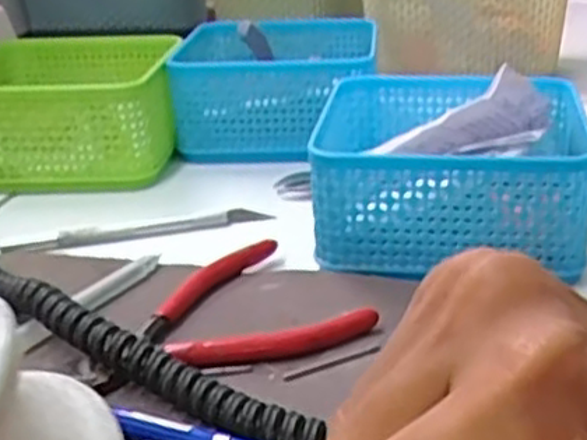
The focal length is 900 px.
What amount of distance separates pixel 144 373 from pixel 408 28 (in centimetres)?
43.6

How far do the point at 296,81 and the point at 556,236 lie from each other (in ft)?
0.685

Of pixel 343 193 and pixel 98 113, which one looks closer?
pixel 343 193

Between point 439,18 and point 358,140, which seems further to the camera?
point 439,18

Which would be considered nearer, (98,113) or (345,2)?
(98,113)

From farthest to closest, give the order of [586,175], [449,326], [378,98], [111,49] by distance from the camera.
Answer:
1. [111,49]
2. [378,98]
3. [586,175]
4. [449,326]

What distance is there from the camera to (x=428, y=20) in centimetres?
68.7

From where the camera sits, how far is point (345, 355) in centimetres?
35.5

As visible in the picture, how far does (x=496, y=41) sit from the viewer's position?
0.688 m

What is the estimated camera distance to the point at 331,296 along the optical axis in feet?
1.313

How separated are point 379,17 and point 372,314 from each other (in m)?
0.380

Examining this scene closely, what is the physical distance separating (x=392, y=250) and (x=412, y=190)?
0.031m

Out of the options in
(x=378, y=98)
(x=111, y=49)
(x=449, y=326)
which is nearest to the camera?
(x=449, y=326)

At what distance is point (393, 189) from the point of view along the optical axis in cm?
39.3

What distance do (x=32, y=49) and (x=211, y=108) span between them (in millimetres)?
150

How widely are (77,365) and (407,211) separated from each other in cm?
15.3

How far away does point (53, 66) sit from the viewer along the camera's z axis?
0.631 m

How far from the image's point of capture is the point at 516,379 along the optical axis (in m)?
0.158

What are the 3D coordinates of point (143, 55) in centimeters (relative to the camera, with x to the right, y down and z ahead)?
(-10.1, -11.2, 62.1)

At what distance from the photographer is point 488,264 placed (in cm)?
18.3

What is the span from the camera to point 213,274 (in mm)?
423

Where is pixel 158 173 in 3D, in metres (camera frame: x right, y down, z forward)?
(-0.081, -0.028, 0.548)

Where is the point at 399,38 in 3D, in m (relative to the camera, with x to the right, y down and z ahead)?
(0.083, -0.143, 0.704)
